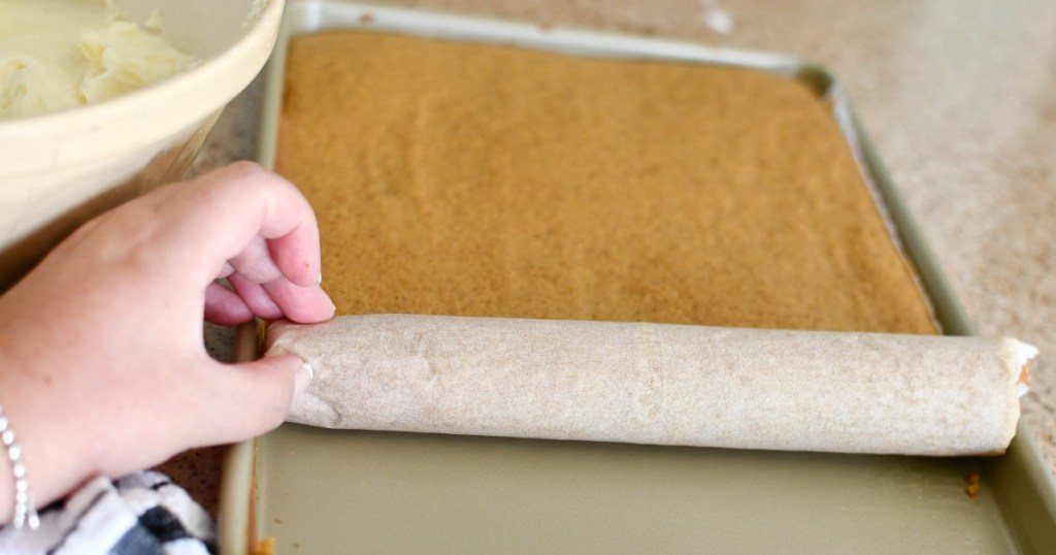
Tell me the distance from the viewpoint to the spot at (330, 137). Reply in plain English.
Answer:
It's 71.0 cm away.
Tell me the distance from the viewpoint to the rolled parchment paper at (661, 384). Reply in plain English.
Answer:
It's 56.6 cm away.
Tell me the distance from the viewpoint to the baked pumpkin cake at (583, 190). Reply in plain English.
Answer:
It's 71.4 cm away.
Tell me the distance from the viewpoint to the spot at (754, 69). Reply in plain English.
Answer:
It's 86.0 cm away.
Tell me the distance from the viewpoint to the spot at (585, 477). Reply in plain English.
Answer:
It's 56.9 cm away.
Tell me the distance from the viewpoint to the spot at (1045, 348). Reply in plain English.
Answer:
It's 71.0 cm away.
